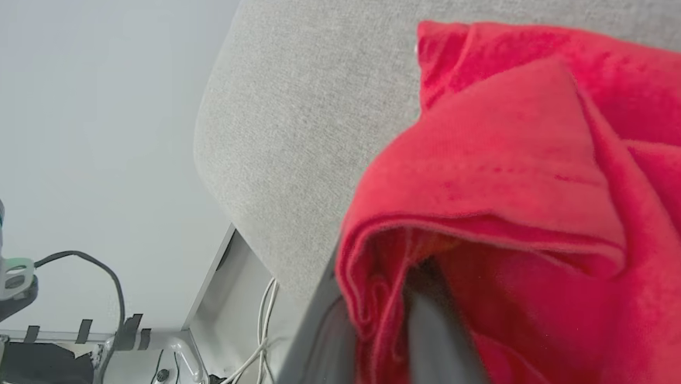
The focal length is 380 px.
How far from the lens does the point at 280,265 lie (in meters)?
0.263

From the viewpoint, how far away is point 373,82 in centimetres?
22.2

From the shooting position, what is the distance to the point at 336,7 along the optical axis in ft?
0.893

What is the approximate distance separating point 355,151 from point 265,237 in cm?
10.7

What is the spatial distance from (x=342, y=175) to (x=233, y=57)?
251 mm

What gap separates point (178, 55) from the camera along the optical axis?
667mm

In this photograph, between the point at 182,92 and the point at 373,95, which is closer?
the point at 373,95

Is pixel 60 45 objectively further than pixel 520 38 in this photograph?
Yes

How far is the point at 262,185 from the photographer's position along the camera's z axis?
0.301 meters

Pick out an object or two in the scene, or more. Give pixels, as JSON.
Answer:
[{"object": "garment", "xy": [658, 233]}]

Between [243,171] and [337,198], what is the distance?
12.9 cm

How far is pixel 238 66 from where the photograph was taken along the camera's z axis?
39.3 cm

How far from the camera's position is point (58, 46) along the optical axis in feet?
1.962

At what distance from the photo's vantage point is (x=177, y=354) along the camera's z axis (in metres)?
1.094

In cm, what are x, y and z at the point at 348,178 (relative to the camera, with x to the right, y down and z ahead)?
(0.5, -0.8, 22.3)

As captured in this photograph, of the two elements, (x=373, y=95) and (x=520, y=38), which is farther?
(x=373, y=95)

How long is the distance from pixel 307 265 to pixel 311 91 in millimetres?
120

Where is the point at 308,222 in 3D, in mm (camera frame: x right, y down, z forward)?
(-20, 20, 249)
